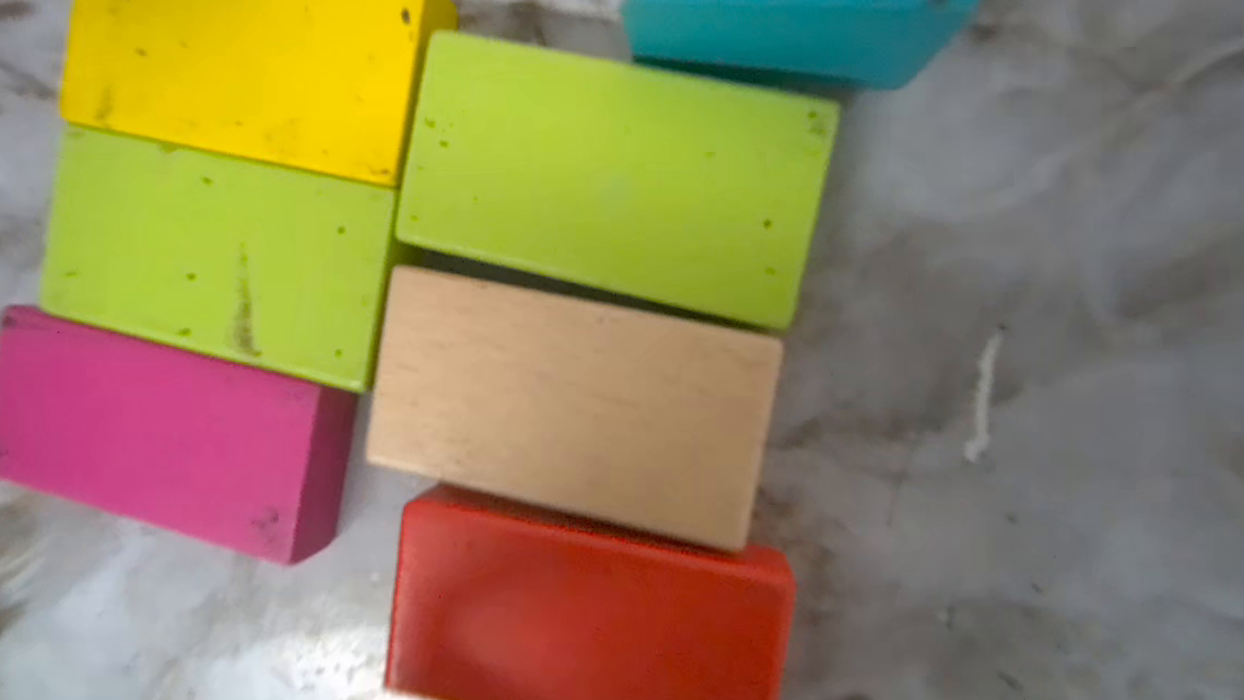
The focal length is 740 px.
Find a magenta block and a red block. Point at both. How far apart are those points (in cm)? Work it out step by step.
Magenta block: at (200, 445), depth ≈ 11.9 cm
Red block: at (565, 622), depth ≈ 10.1 cm
Offset in the image plane ≈ 6.3 cm
Depth offset = 11.9 − 10.1 = 1.8 cm
Total distance = √(offset in the image plane² + depth offset²) = √(6.3² + 1.8²) = 6.6 cm
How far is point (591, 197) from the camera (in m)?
0.11
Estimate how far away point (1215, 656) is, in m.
0.11
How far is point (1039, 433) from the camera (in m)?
0.11
